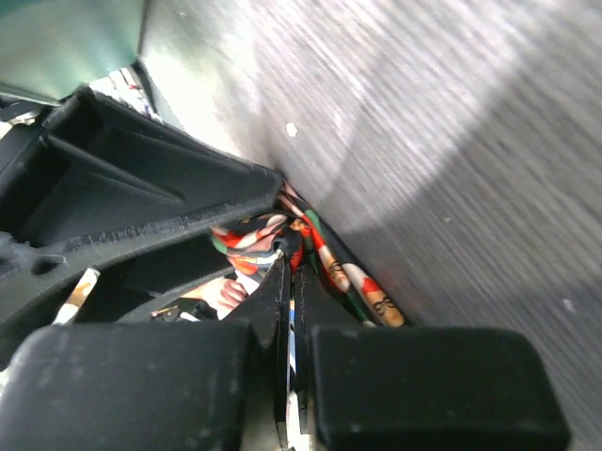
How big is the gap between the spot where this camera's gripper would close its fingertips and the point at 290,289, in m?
0.039

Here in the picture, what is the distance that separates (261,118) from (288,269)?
0.179 ft

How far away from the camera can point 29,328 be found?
153 millimetres

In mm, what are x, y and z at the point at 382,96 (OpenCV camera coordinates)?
(14, -23, 66)

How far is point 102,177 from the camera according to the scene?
13.6cm

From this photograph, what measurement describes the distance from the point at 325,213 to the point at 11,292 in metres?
0.102

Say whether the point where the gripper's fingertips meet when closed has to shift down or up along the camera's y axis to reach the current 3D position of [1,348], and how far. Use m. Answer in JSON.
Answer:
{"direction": "down", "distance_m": 0.030}

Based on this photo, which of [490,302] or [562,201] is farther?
[490,302]

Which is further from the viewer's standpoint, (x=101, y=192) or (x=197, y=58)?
(x=197, y=58)

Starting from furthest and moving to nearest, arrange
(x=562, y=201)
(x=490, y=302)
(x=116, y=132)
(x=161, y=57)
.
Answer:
(x=161, y=57) > (x=116, y=132) > (x=490, y=302) > (x=562, y=201)

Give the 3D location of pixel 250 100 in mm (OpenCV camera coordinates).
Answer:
(-18, -44, 131)

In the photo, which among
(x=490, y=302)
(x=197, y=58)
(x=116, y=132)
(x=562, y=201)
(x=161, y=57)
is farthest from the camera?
(x=161, y=57)

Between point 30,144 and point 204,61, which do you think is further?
point 204,61

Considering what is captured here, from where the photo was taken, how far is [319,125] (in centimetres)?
9.4

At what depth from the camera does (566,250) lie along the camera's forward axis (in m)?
0.049

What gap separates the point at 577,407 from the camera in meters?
0.064

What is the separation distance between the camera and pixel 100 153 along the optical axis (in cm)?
14.0

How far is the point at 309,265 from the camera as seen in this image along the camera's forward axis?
135 mm

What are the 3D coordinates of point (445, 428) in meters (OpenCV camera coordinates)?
(0.012, 0.016, 0.029)

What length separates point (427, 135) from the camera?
0.200 feet

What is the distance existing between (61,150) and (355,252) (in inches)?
4.28

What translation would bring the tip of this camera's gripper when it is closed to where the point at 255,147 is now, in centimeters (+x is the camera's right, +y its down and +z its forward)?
(-1.8, -5.1, 1.0)

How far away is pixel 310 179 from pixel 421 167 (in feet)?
0.186

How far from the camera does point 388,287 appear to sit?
4.35 inches

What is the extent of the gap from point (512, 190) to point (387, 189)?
0.105 feet

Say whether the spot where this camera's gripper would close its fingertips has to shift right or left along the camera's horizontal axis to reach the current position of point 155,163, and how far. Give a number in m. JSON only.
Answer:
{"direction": "left", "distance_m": 0.053}
